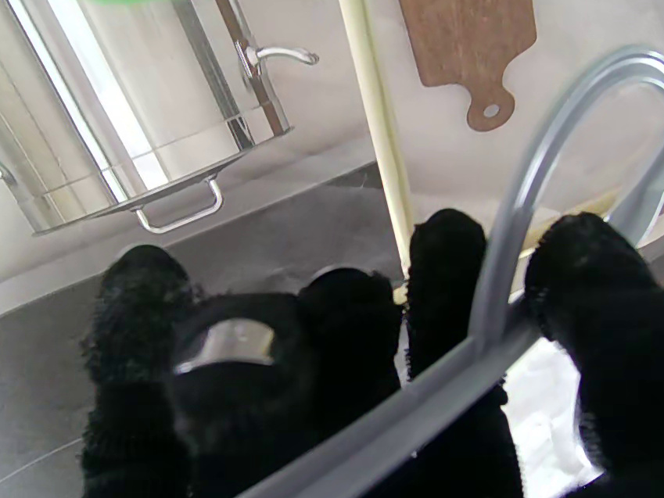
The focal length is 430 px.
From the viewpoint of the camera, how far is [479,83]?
48.3 centimetres

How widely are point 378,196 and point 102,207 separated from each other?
11.40 inches

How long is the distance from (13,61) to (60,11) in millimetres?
63

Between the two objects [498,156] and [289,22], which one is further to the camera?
[498,156]

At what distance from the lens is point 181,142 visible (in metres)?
0.445

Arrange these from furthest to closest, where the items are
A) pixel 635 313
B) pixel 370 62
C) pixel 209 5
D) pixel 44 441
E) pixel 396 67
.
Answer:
pixel 44 441 > pixel 396 67 > pixel 209 5 > pixel 370 62 > pixel 635 313

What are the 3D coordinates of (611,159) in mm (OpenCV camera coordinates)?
(379, -122, 556)

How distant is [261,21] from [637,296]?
1.446 ft

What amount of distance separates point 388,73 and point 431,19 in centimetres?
7.3

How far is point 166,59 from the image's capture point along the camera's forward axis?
42.5cm

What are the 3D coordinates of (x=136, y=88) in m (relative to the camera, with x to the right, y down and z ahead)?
(-0.185, -0.153, 0.429)

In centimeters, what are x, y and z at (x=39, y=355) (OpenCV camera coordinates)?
(-31.6, 11.6, 48.2)

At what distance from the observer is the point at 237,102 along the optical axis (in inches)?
17.34

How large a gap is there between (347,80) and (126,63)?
21.1cm

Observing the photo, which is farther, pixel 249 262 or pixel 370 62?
pixel 249 262

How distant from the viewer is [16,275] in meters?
0.460

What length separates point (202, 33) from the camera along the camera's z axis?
1.385 ft

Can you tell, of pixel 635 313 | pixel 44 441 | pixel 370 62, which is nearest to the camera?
pixel 635 313

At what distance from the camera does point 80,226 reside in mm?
457

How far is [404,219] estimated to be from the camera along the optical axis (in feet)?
0.833

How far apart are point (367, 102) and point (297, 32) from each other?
24.9cm

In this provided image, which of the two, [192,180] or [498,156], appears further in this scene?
[498,156]

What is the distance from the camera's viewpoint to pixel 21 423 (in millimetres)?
495
